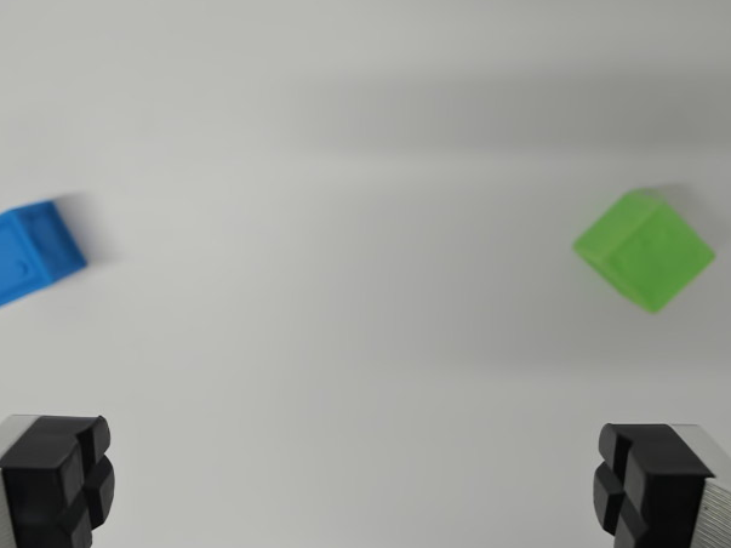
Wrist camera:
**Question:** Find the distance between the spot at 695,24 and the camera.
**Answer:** From the lens, the spot at 695,24 is about 16.2 inches away.

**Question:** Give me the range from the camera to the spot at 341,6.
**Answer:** Looking through the camera, the spot at 341,6 is about 16.2 inches away.

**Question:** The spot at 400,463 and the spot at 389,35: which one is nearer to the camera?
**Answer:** The nearer to the camera, of the spot at 400,463 and the spot at 389,35, is the spot at 389,35.

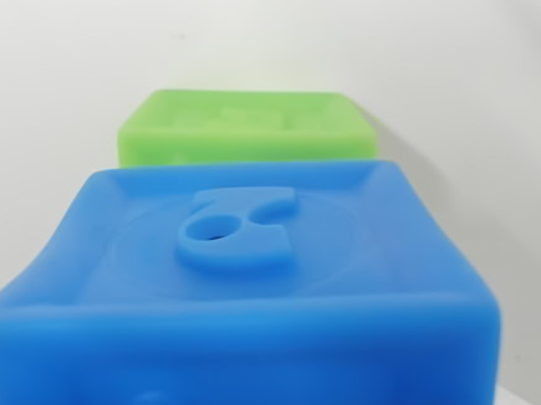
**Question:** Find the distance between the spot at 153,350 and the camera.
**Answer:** From the lens, the spot at 153,350 is about 2.7 inches away.

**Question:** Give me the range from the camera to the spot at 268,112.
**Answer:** Looking through the camera, the spot at 268,112 is about 6.0 inches away.

